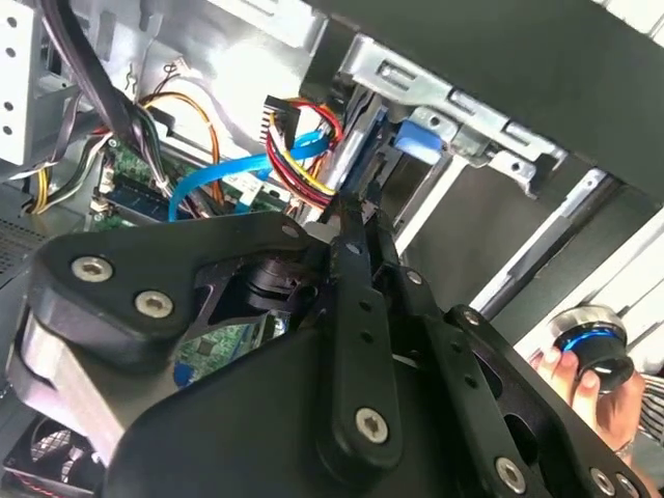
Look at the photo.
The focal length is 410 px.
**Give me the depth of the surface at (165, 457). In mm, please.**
Looks like 53 millimeters.

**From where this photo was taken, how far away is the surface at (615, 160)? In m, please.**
Its depth is about 0.13 meters.

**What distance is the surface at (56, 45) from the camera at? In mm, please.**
Somewhere near 165 millimeters.

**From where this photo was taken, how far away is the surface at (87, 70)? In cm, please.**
17 centimeters.

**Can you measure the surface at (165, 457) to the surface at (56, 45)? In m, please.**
My estimate is 0.18 meters.

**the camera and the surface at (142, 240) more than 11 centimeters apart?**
No

